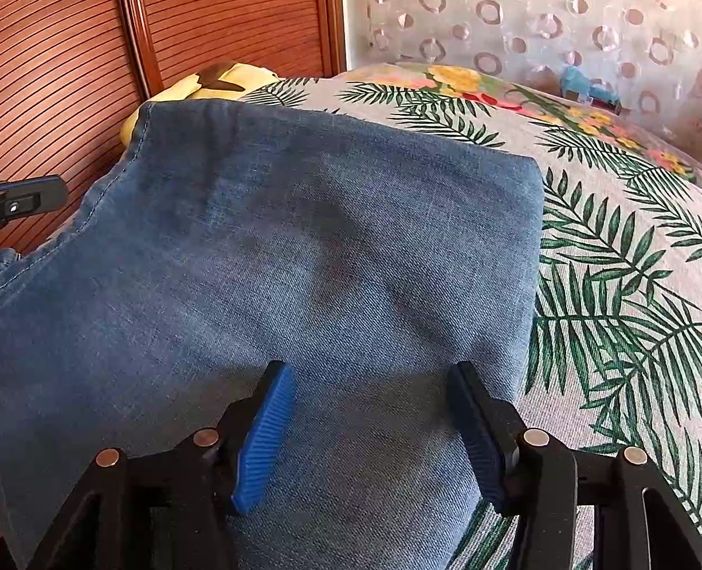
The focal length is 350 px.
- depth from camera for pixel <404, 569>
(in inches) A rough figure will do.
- 3 in
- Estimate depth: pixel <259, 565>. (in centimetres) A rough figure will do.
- 8 cm
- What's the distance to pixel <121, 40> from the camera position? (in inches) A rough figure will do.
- 19 in
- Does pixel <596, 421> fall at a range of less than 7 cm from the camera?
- Nope
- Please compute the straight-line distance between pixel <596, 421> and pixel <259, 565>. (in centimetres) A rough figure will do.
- 13 cm
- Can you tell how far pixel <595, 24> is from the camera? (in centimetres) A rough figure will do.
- 110 cm
